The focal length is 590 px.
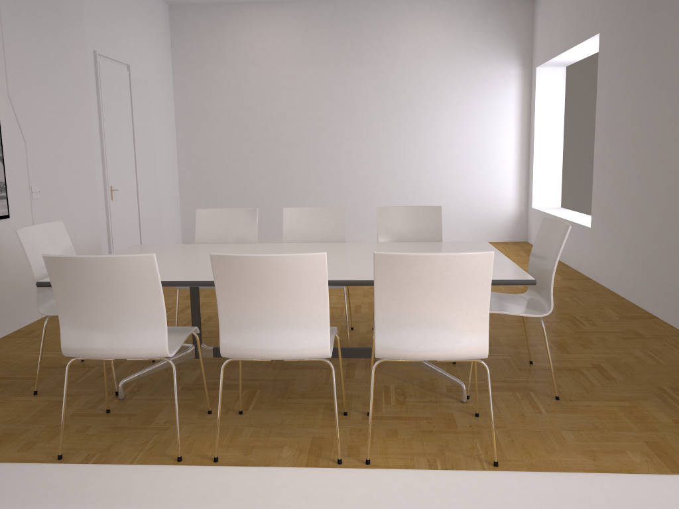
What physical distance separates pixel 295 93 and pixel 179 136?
185cm

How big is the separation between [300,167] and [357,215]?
3.62 feet

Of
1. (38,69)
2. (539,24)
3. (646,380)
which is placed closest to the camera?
(646,380)

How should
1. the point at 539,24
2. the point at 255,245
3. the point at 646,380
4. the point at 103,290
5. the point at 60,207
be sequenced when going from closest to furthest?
the point at 103,290 → the point at 646,380 → the point at 255,245 → the point at 60,207 → the point at 539,24

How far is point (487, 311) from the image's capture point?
2.41 meters

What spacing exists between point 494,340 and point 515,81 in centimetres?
535

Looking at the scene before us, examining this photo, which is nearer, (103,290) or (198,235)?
(103,290)

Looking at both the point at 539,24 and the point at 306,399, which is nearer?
the point at 306,399

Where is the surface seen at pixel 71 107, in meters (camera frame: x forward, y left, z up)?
(5.46, 2.48, 1.26)

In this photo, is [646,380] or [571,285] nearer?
[646,380]

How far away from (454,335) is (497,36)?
693 centimetres

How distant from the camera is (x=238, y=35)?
27.9 ft

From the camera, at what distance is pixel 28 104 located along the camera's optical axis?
477cm

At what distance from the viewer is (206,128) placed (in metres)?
8.72

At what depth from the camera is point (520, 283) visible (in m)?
2.74

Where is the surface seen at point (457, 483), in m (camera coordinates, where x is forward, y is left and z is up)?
(0.81, -0.16, -0.33)

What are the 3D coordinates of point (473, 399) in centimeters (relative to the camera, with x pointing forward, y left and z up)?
(315, -72, -84)

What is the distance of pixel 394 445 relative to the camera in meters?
2.67

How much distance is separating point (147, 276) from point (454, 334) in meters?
1.29

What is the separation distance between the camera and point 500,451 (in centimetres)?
260

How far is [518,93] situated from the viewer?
27.5ft

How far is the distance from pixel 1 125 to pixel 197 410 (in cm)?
286

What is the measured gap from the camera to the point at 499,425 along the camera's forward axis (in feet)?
9.33
